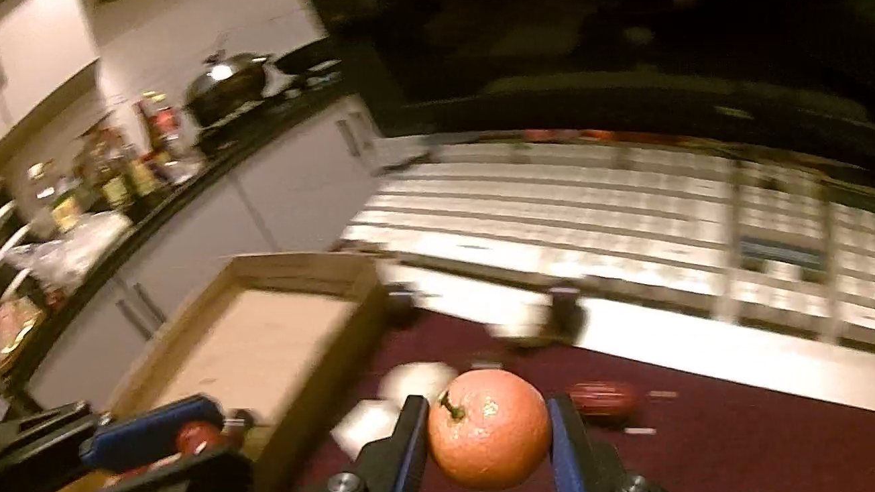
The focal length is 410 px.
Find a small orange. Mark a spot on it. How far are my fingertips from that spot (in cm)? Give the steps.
Where the fingertips would meet: pixel (488, 419), depth ≈ 12.9 cm
Small orange: pixel (488, 429), depth ≈ 10.3 cm
Ahead = object depth − fingertip depth = 10.3 − 12.9 = -2.6 cm
Right of the fingertips ≈ 0.0 cm
Down from the fingertips ≈ -0.4 cm
Straight-line distance = √(ahead² + right² + down²) = √((-2.6)² + 0.0² + (-0.4)²) = 2.6 cm
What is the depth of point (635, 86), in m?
0.251
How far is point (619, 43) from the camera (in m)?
0.229
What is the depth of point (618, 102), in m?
0.267
